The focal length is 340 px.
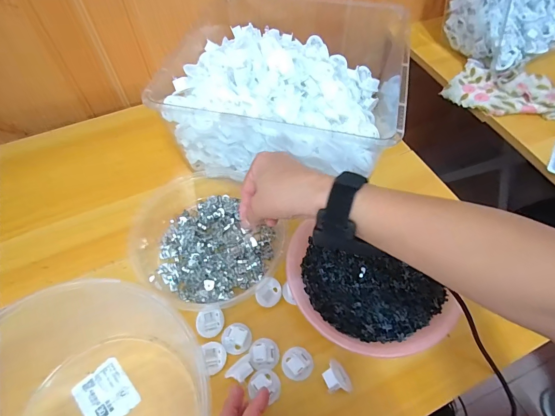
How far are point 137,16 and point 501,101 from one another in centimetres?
60.7

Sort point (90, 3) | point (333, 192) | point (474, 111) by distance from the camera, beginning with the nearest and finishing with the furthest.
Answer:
point (333, 192) < point (90, 3) < point (474, 111)

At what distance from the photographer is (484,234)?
0.224 m

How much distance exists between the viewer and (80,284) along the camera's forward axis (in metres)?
0.302

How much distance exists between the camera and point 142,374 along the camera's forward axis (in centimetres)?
35.9

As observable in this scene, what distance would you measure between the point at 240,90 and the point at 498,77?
0.475 m

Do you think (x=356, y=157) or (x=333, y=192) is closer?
(x=333, y=192)

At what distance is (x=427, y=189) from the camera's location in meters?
0.518

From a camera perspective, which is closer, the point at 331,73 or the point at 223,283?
the point at 223,283

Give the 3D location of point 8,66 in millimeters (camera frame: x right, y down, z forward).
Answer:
(-413, -218, 527)

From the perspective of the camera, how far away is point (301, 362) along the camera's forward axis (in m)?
0.355

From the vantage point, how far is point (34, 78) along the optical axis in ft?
1.802

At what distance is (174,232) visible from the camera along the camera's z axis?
454 millimetres

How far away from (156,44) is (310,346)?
528mm

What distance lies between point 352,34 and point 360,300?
561mm

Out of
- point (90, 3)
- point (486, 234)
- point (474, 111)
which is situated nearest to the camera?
point (486, 234)

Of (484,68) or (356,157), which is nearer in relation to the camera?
(356,157)

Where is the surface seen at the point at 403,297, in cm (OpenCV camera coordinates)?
(14.0, 9.9, 38.1)

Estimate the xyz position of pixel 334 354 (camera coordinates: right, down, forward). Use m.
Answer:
(0.063, 0.160, 0.374)

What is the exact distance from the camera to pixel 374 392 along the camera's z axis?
349 millimetres

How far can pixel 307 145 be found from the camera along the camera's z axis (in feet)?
1.387

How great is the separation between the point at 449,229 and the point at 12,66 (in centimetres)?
64.5

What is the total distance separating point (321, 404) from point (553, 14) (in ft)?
2.687
